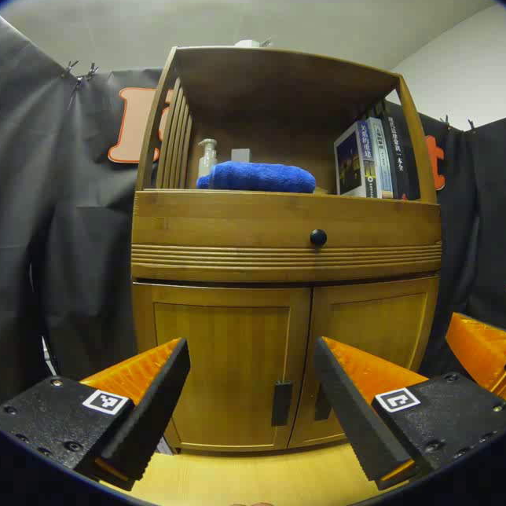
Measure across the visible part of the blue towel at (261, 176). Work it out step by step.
Actual span ≈ 16.8 cm
Opposite edges: (209, 174), (314, 178)
Span in pixels = √((314 - 209)² + (178 - 174)²) = 105 px
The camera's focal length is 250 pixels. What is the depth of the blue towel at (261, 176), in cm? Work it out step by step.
Depth = focal length · actual span / span in pixels = 250 · 16.8 / 105 = 40.0 cm
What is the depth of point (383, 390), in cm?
7.5
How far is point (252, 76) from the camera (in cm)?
53.2
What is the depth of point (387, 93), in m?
0.512
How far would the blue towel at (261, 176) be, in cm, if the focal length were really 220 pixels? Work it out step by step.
Depth = focal length · actual span / span in pixels = 220 · 16.8 / 105 = 35.2 cm
